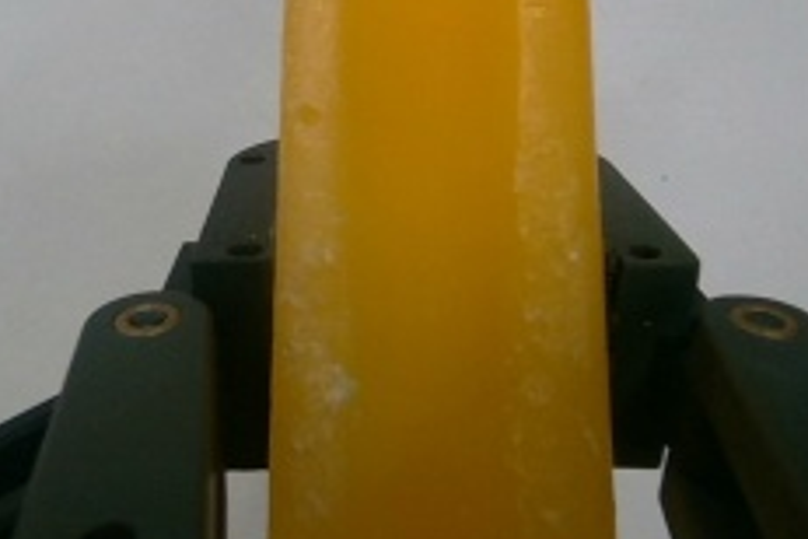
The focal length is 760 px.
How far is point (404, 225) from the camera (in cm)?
7.4
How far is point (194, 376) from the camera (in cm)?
7.0
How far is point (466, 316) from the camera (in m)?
0.07
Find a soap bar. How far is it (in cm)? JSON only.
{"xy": [442, 509], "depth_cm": 6.9}
